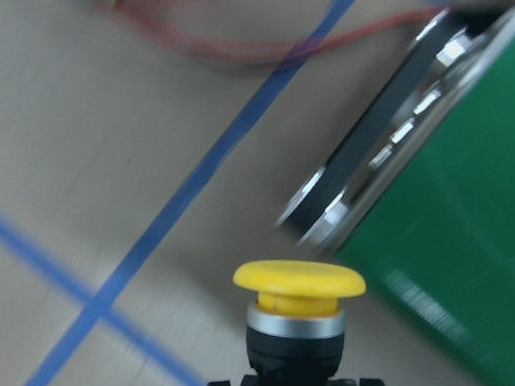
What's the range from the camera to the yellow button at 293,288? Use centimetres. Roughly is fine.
14
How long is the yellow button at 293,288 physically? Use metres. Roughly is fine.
0.04
